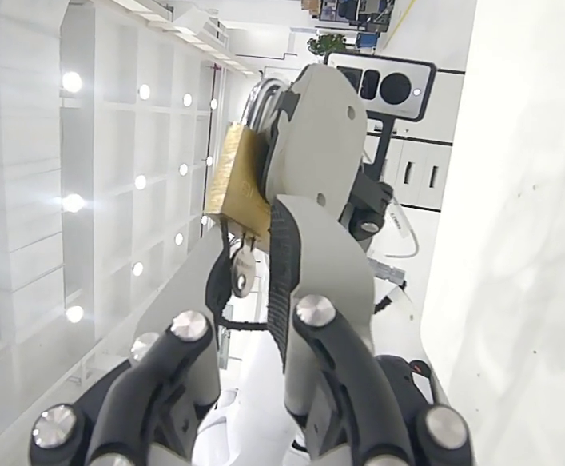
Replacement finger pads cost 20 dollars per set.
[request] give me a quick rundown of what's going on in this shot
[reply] A grey and black gripper is holding a brass padlock with a key hanging from it. The view is turned sideways, in a bright white room with round ceiling lights along the left. A plain white surface fills the right side, with white cabinets and a plant in the background.
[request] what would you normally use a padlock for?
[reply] It's used to lock things like doors, lockers or gates so others can't open them.
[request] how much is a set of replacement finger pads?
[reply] 20 dollars
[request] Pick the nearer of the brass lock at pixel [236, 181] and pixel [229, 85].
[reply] the brass lock at pixel [236, 181]
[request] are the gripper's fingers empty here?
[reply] No, they're holding something.
